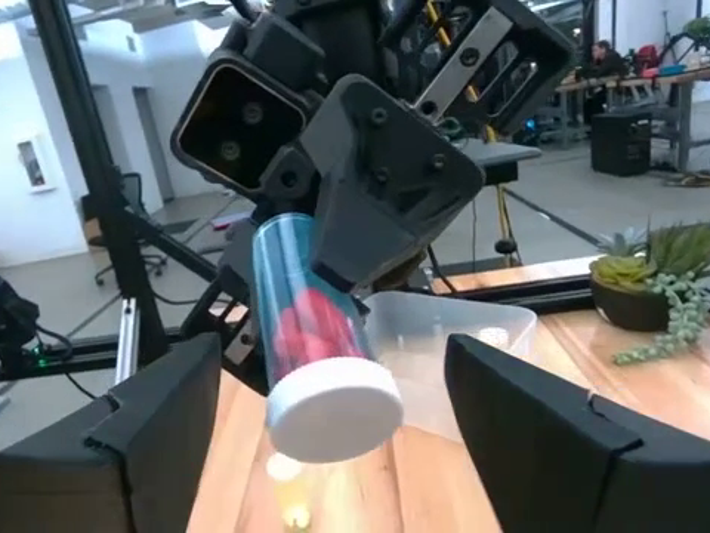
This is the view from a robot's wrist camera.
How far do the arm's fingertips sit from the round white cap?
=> 1.4 centimetres
